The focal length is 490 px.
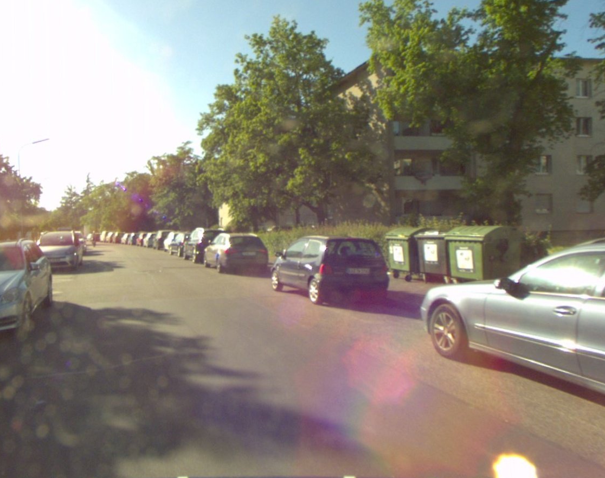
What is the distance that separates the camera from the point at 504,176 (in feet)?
91.0

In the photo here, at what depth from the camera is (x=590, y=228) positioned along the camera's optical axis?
4169 cm

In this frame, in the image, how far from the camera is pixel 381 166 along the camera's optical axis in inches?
1442

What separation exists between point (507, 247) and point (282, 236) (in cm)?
1557

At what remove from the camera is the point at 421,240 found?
13593 mm

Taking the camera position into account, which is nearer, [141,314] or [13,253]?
[13,253]

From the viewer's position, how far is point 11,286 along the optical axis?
6981 mm

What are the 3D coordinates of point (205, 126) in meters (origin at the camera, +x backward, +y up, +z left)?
(-46.04, 10.68, 9.50)

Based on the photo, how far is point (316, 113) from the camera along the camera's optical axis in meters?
32.0

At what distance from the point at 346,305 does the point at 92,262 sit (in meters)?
16.4

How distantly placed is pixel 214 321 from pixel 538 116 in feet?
93.7

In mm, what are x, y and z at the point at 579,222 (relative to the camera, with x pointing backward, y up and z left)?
(-41312, 1234, -18916)

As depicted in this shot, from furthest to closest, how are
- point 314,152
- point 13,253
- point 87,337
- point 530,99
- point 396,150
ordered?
point 396,150
point 314,152
point 530,99
point 13,253
point 87,337

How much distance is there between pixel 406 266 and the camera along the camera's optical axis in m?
14.3

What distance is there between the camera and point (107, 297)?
11.9 m

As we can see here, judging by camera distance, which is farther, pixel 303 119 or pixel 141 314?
pixel 303 119

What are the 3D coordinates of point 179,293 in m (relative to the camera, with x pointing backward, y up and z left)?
(-12.59, -1.44, 3.29)

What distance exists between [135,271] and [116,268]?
1.93 meters

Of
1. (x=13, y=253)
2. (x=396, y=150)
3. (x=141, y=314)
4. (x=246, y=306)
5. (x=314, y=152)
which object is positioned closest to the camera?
(x=13, y=253)

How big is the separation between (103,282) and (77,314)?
6.07 m

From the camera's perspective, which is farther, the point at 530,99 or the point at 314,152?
the point at 314,152

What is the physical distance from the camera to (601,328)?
15.4ft

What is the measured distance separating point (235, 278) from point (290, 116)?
18261 millimetres
